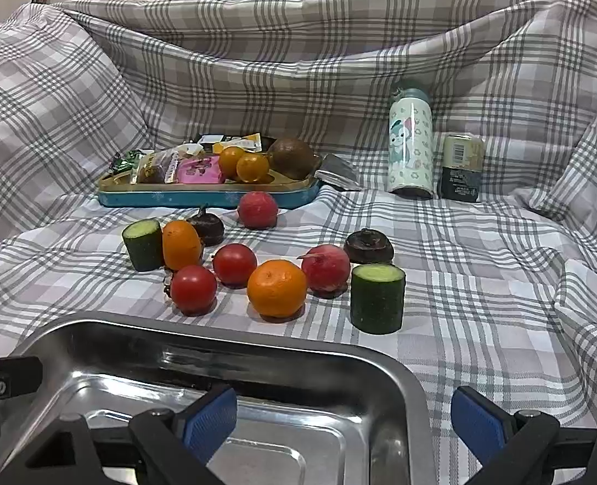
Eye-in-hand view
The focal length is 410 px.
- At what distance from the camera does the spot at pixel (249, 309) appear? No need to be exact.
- The depth is 29 centimeters.
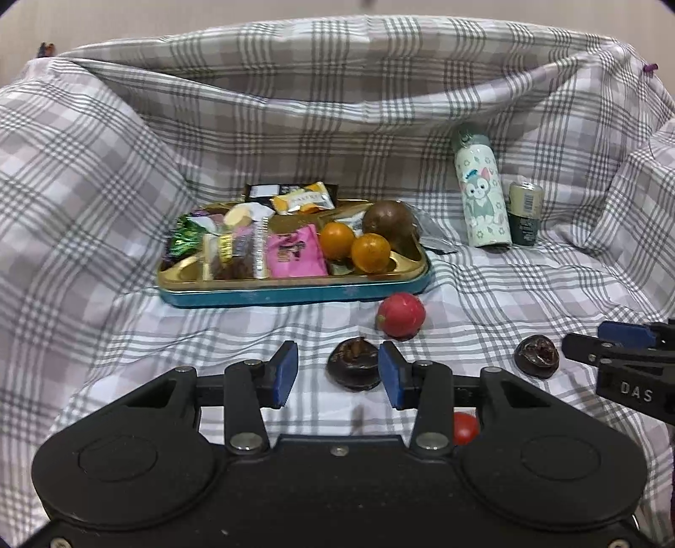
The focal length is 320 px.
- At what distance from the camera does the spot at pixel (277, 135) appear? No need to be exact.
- The depth is 40 centimeters.
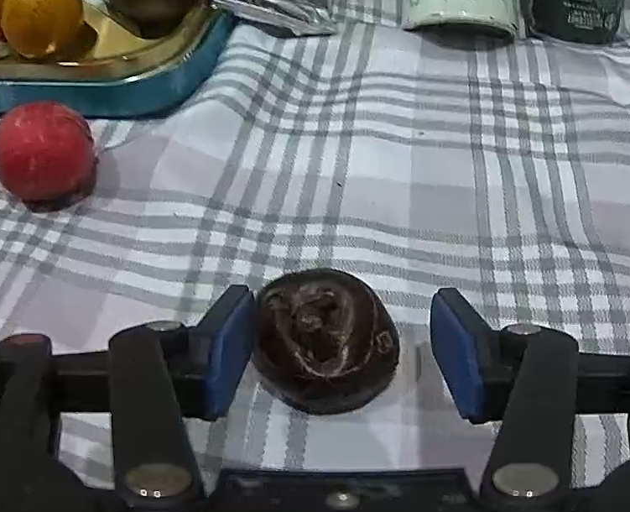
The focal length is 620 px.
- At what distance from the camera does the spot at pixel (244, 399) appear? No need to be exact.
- The depth is 17 centimeters.
